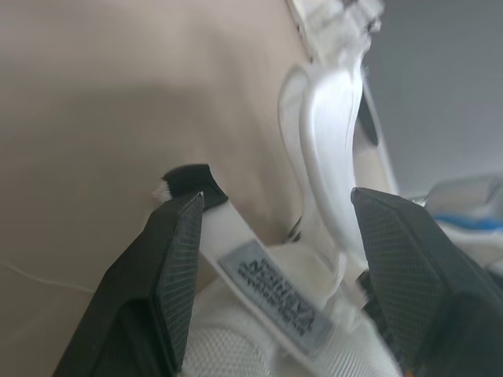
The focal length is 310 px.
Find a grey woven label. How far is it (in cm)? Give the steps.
Position in the image: (248, 266)
Endpoints: (234, 250), (321, 344)
Apparent size = √((321 − 234)² + (344 − 250)²) = 128 px
Actual size ≈ 3.7 cm
Depth = focal length × actual size / apparent size = 310 × 3.7 / 128 = 9.0 cm
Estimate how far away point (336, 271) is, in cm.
12.7
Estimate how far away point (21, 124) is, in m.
0.075
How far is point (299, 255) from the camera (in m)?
0.126
